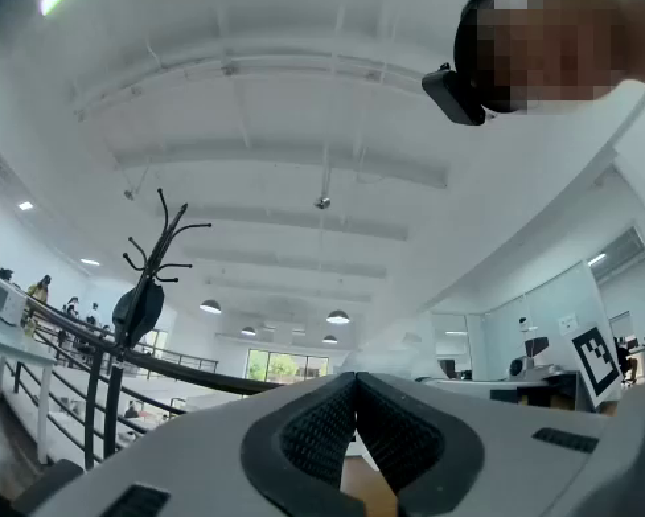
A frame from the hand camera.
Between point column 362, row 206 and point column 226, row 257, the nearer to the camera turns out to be point column 362, row 206.
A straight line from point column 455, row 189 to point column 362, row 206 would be 5.4 ft long.
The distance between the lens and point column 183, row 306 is 18.0 ft.
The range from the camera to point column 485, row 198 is 6.9 ft.
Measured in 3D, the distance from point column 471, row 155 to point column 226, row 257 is 18.5 ft.
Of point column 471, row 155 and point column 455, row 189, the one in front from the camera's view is point column 471, row 155.
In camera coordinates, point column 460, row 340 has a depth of 12.2 ft.
